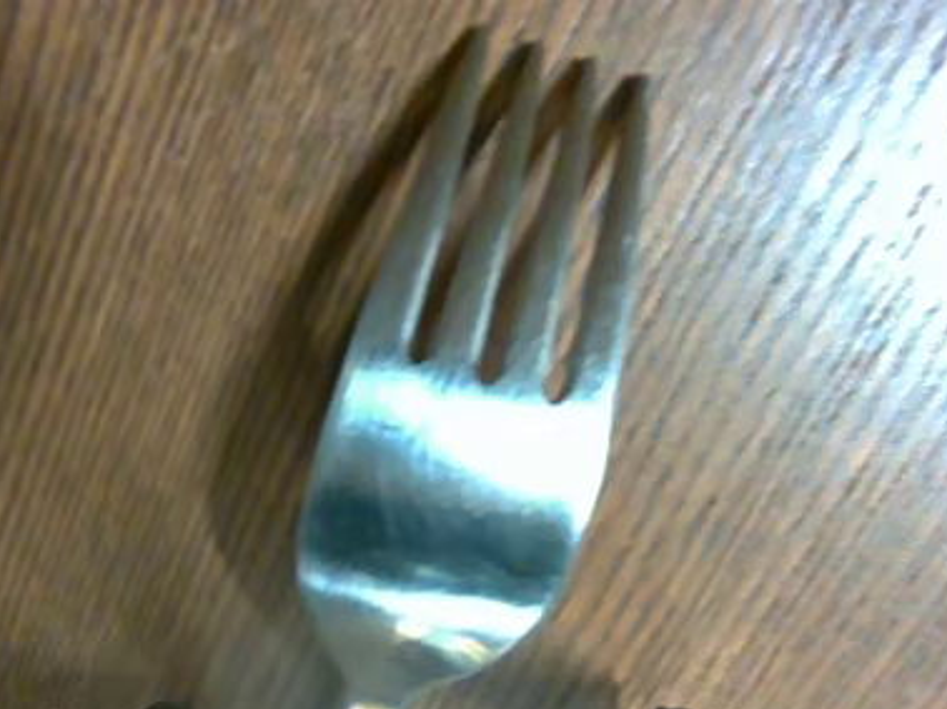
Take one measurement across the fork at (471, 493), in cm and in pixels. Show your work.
Physical size ~ 2.7 cm
Endpoints: (320, 446), (585, 529)
Size in the image = sqrt((585 - 320)**2 + (529 - 446)**2) = 278 px
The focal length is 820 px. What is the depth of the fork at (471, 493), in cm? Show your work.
Depth = focal length * physical size / size in the image = 820 * 2.7 / 278 = 8.0 cm
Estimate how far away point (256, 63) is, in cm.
8.1
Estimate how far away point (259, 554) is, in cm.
9.6
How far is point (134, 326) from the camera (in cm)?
8.8
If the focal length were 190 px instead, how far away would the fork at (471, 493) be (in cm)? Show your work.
Depth = focal length * physical size / size in the image = 190 * 2.7 / 278 = 1.8 cm
